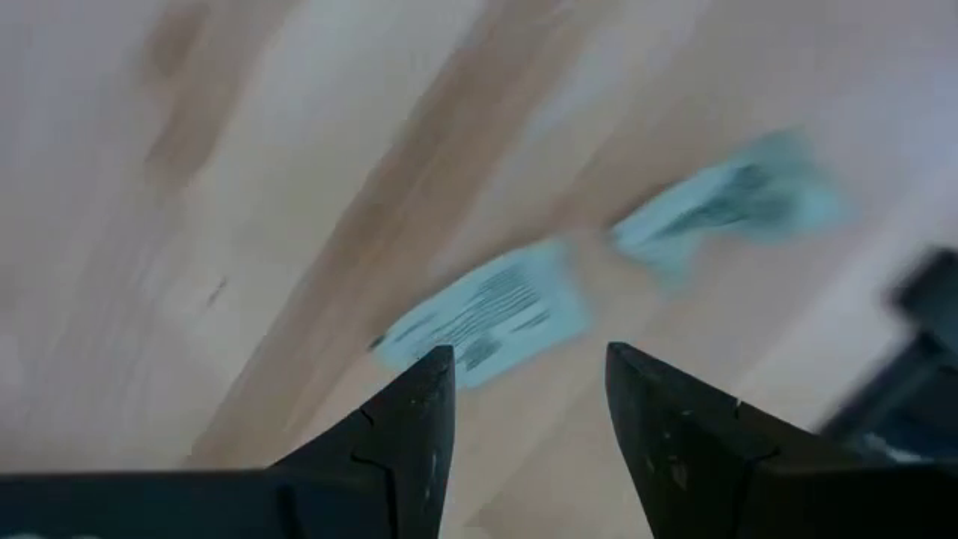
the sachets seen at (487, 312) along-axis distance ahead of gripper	46 mm
